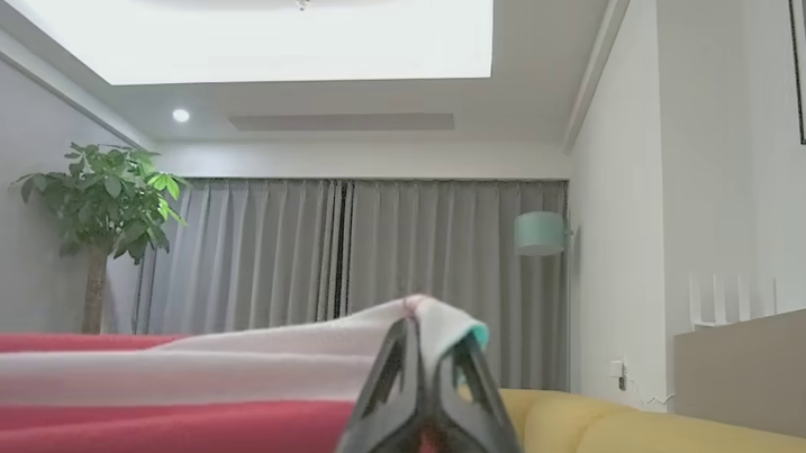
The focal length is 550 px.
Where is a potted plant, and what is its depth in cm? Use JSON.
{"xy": [106, 197], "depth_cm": 308.5}
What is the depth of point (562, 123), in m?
3.531
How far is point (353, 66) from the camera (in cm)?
302.8
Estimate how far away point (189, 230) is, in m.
3.978
